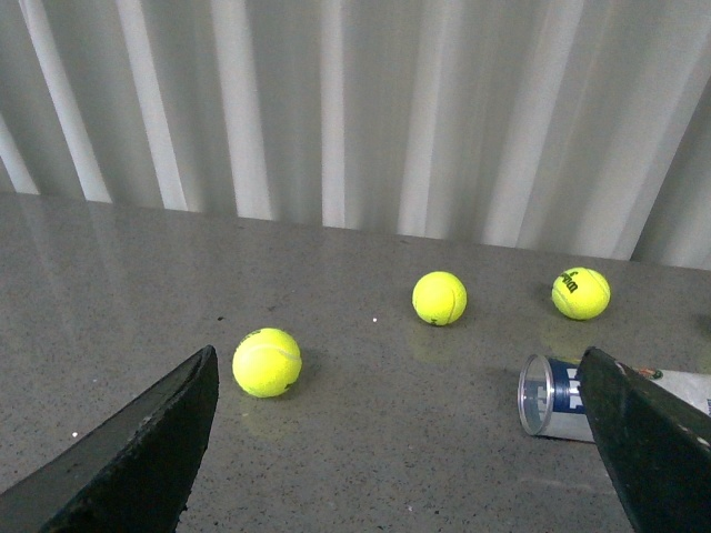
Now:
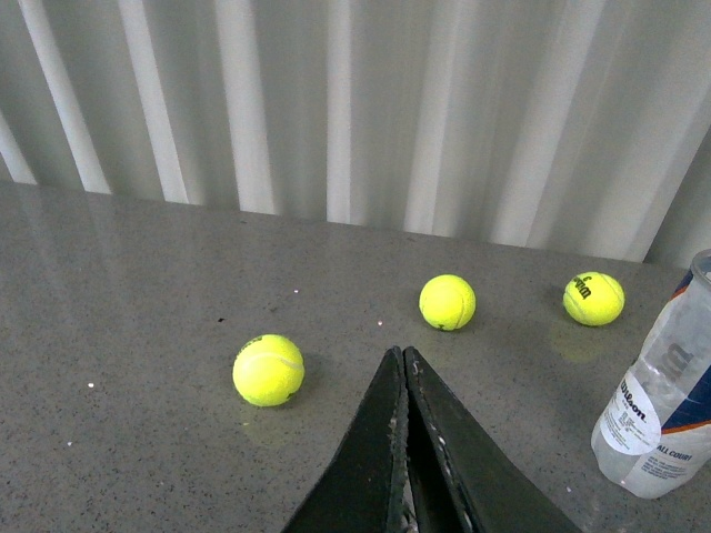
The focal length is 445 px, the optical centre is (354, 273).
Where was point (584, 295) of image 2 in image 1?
[571, 290]
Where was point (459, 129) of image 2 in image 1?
[448, 133]
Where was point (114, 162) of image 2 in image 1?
[115, 171]
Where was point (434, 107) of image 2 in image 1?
[424, 112]
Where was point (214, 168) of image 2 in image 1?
[213, 175]
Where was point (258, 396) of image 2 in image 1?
[257, 387]
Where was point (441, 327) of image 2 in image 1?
[434, 321]
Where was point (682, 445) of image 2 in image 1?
hidden
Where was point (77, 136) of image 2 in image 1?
[79, 146]
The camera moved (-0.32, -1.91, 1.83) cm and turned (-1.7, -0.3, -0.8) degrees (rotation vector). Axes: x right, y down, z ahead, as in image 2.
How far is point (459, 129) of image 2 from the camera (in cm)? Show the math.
Same point in image 1: (448, 133)
Lens distortion: small
Without the rotation = (448, 133) rotated by (1.7, 0.3, 0.8) degrees = (453, 120)
Shift in y = 120 - 129 = -9 px, too small to triangulate
Depth ~ 64.2 cm
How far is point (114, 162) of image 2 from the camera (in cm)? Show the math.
Same point in image 1: (115, 171)
Lens distortion: small
Without the rotation = (115, 171) rotated by (1.7, 0.3, 0.8) degrees = (118, 154)
Shift in y = 154 - 162 = -8 px, too small to triangulate
Depth ~ 79.8 cm
